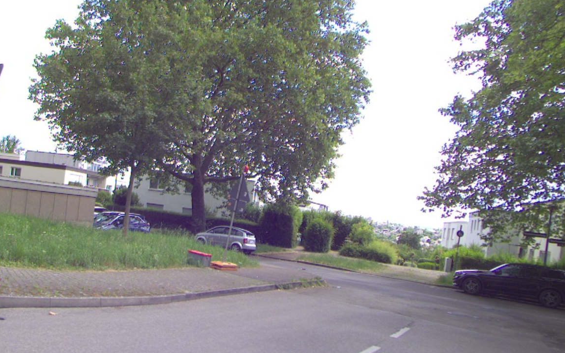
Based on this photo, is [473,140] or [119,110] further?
[473,140]

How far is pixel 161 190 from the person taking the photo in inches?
1898

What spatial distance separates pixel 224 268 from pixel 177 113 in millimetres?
4511

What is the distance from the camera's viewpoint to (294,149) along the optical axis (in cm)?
2993

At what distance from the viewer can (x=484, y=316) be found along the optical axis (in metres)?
14.7

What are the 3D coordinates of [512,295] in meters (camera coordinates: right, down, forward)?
(9.74, 4.97, 21.96)

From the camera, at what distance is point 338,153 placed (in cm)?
3495

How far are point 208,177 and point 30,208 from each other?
956 inches

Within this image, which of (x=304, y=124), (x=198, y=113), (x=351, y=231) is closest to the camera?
(x=198, y=113)

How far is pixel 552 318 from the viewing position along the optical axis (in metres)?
17.2

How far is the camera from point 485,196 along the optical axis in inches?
910

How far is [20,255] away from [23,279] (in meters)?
1.55

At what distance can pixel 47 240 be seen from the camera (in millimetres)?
9438

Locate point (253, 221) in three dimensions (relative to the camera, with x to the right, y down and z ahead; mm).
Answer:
(-2553, 3732, 40983)

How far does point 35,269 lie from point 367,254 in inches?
1116

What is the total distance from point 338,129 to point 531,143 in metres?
13.2

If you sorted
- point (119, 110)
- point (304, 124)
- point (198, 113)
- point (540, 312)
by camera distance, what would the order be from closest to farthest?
point (119, 110)
point (198, 113)
point (540, 312)
point (304, 124)

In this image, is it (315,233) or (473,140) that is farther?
(315,233)

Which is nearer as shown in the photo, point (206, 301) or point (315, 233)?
point (206, 301)

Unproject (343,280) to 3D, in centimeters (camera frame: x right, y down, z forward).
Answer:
(241, 409, 1977)

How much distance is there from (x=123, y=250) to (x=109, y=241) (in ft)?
4.59

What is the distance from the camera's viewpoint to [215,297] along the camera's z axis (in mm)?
9520

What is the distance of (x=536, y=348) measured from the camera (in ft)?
32.9
